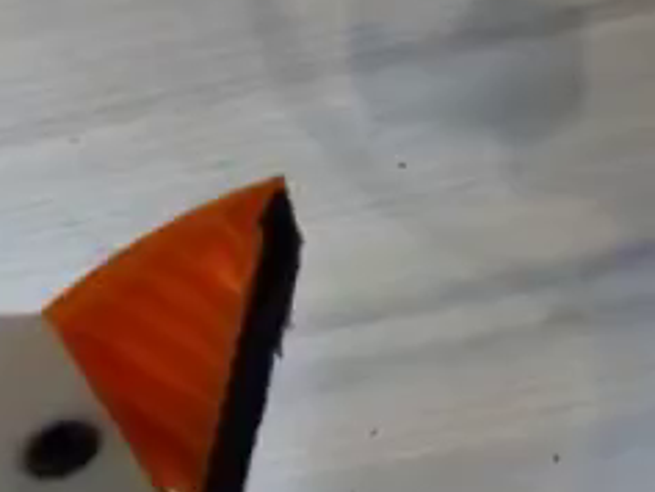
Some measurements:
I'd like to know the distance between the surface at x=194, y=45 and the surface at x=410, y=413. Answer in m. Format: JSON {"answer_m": 0.150}
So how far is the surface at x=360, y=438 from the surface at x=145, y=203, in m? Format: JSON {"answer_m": 0.114}
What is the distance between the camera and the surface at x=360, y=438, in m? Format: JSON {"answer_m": 0.378}
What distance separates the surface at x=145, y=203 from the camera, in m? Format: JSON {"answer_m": 0.359}
